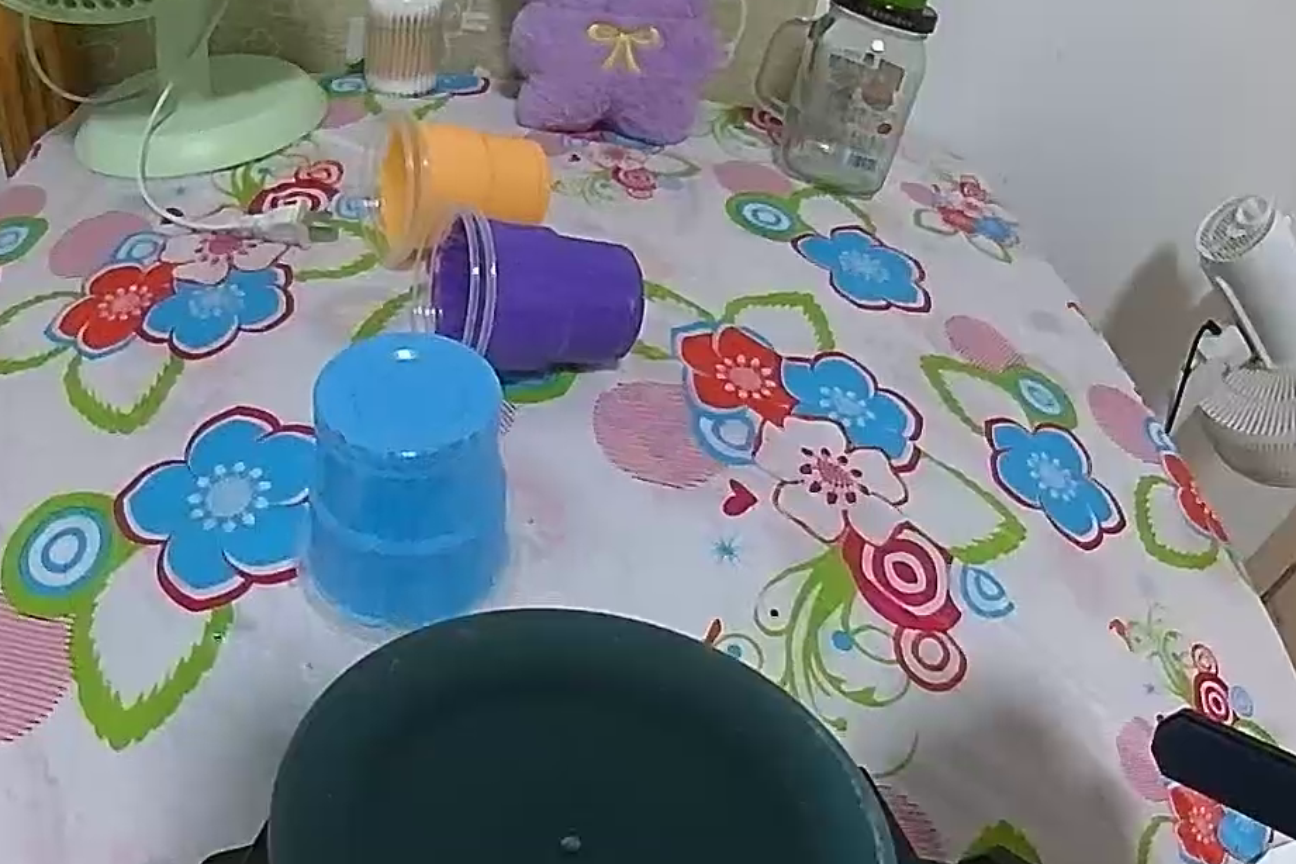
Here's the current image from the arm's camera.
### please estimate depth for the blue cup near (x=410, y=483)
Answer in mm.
229 mm

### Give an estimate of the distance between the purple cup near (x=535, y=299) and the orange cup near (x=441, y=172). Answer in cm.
10 cm

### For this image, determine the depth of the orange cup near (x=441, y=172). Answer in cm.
36 cm

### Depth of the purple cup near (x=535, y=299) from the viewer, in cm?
31 cm

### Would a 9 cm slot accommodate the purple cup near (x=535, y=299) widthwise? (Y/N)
Y

